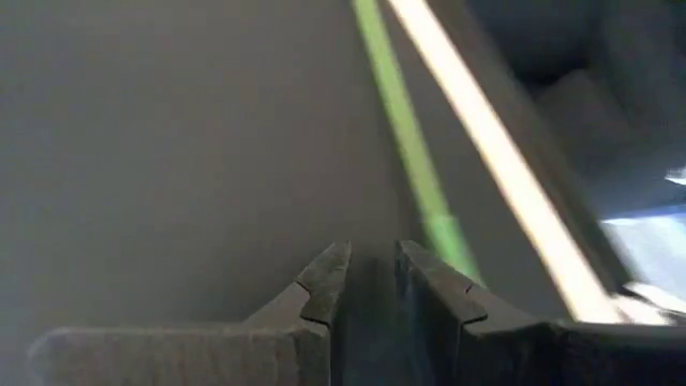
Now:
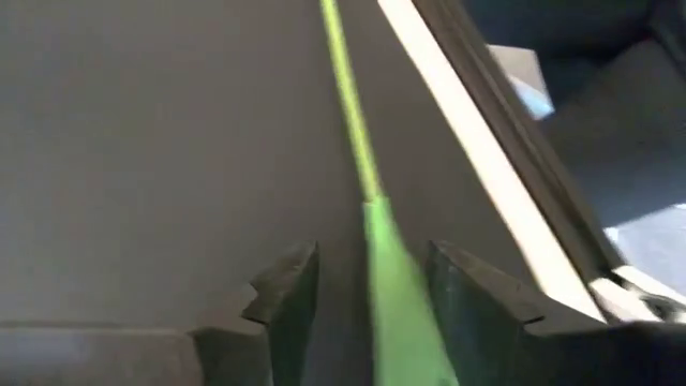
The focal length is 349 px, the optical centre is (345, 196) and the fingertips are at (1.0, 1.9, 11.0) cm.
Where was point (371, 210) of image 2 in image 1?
[441, 229]
